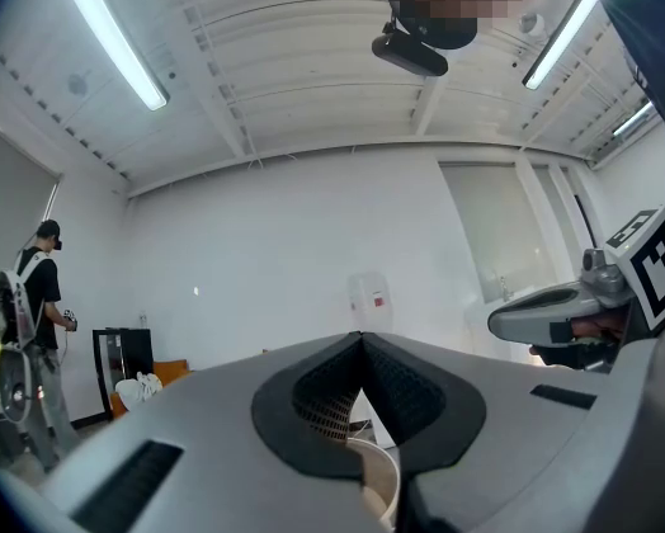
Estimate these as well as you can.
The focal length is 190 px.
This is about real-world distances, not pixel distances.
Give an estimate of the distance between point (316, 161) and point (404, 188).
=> 1.04 m.
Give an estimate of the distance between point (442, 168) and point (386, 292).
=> 1.90 m.
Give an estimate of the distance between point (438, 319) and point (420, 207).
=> 1.16 m.
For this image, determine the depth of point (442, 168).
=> 2.08 m.
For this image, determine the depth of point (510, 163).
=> 2.03 m.
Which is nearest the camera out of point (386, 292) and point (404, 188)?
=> Point (386, 292).
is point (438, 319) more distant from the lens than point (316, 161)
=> No.
